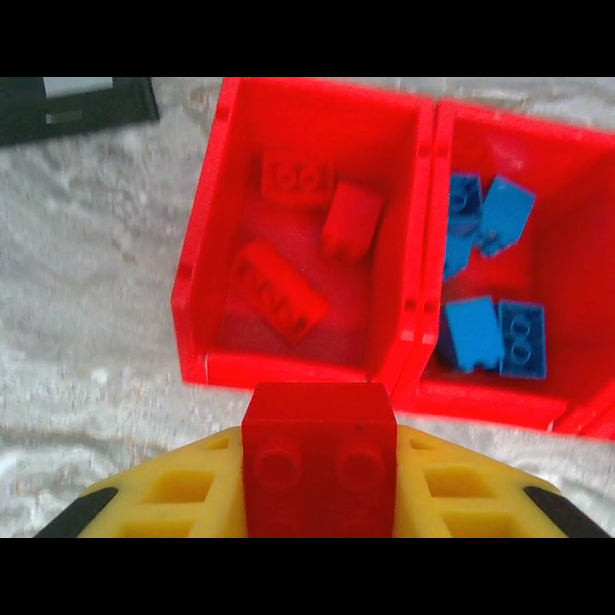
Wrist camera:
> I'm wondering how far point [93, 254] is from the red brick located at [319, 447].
roughly 25.1 centimeters
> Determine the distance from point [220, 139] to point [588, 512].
roughly 33.4 centimeters
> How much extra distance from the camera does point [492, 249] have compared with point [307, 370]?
roughly 5.4 centimeters
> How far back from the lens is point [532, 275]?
roughly 28.0 centimeters
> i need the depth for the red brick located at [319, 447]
roughly 7.2 centimeters
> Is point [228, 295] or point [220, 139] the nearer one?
point [220, 139]
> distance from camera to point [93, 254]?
roughly 26.0 centimeters
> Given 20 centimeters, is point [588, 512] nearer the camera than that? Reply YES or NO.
NO
